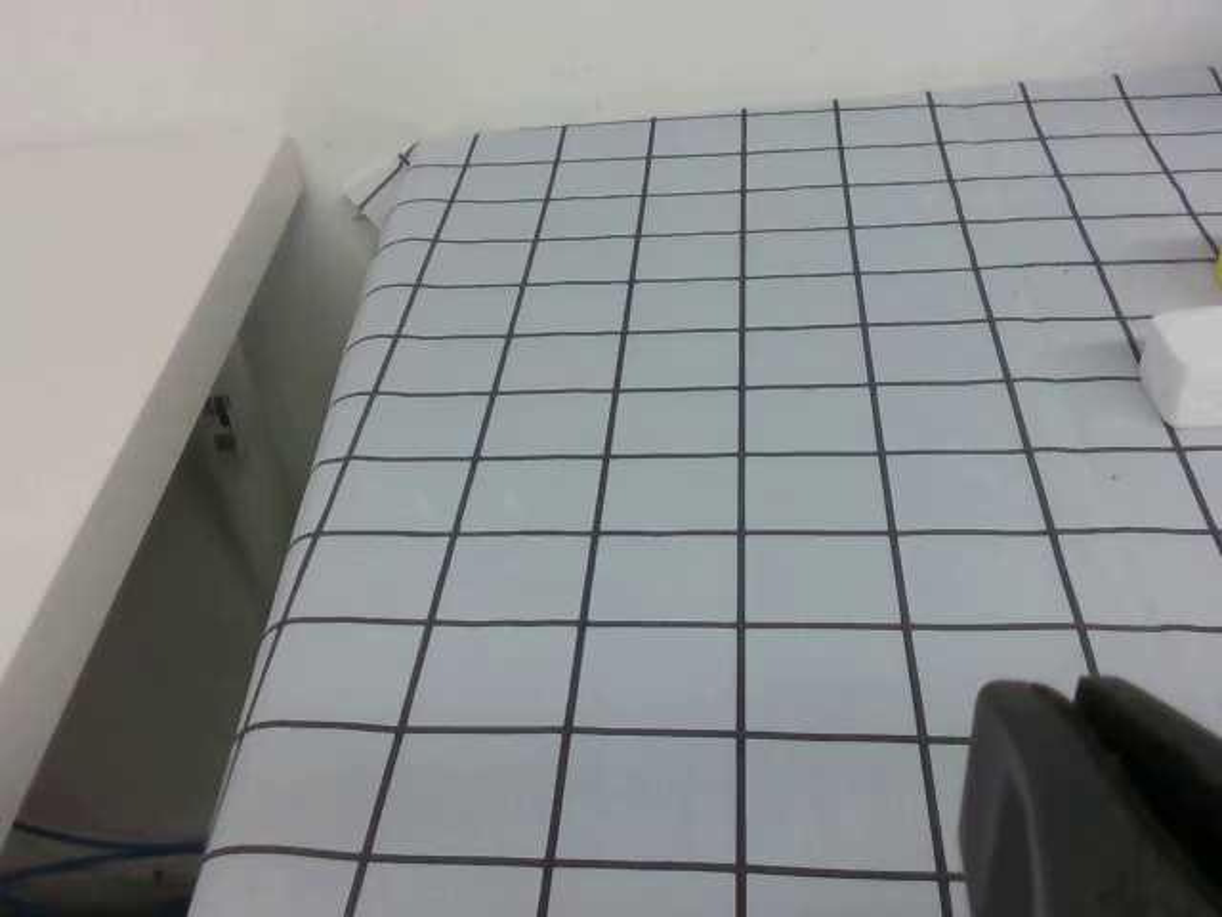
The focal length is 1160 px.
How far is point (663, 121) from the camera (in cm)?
62.5
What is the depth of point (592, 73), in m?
0.62
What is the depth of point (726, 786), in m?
0.30
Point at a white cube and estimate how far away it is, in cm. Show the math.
Position in the image: (1180, 362)
Edge pixels: (1180, 312), (1180, 426)
Apparent span = 426 − 312 = 114 px
Real span ≈ 4.0 cm
Distance from the camera = focal length × real span / apparent span = 1160 × 4.0 / 114 = 40.7 cm
